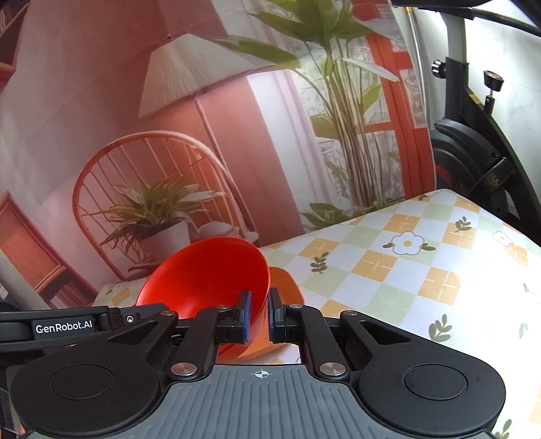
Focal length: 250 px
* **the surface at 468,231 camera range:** 31.4 cm
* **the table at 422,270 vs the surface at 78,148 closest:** the table at 422,270
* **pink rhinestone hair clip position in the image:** not found
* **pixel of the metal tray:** no metal tray visible
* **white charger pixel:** not found
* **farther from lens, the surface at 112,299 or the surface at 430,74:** the surface at 430,74
